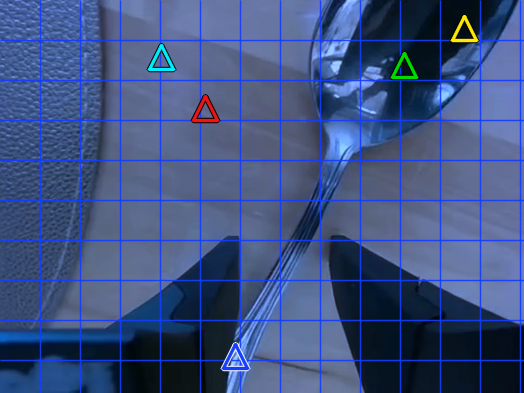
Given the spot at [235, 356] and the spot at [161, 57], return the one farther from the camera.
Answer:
the spot at [235, 356]
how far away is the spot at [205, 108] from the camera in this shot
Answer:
about 9.5cm
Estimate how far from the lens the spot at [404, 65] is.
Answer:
about 8.2cm
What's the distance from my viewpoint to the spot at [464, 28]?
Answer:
about 7.8cm
